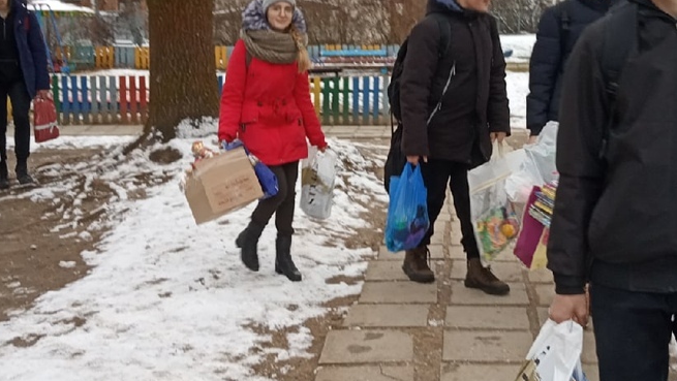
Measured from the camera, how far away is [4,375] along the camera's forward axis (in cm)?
418

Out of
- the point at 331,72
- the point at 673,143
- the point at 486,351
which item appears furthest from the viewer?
the point at 331,72

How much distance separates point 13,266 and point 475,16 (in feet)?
11.5

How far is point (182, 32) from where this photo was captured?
807 centimetres

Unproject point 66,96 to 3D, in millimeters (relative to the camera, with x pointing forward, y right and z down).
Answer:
(15025, -4493, -1570)

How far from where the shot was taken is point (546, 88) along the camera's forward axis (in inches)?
194

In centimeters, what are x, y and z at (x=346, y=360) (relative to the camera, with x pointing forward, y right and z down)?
(435, 4, 81)

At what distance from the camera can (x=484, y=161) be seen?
201 inches

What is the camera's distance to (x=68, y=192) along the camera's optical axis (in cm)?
791

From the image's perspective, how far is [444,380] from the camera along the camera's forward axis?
4075 mm

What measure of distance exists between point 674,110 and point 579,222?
385 mm

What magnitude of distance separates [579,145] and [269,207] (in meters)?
3.24

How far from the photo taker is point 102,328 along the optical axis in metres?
4.71

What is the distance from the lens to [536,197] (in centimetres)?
392

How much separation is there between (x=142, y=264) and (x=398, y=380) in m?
2.33

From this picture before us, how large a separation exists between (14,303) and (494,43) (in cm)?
316

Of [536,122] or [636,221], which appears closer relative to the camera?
[636,221]

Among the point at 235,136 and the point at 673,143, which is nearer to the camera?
the point at 673,143

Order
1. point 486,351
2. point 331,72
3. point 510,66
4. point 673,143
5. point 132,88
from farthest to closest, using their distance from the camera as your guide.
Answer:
point 510,66, point 331,72, point 132,88, point 486,351, point 673,143

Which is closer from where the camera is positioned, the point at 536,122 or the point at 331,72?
the point at 536,122

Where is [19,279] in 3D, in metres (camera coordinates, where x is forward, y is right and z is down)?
(5.85, -2.03, 0.56)

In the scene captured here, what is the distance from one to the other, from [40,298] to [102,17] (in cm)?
2607

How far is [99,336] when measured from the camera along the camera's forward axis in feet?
15.1
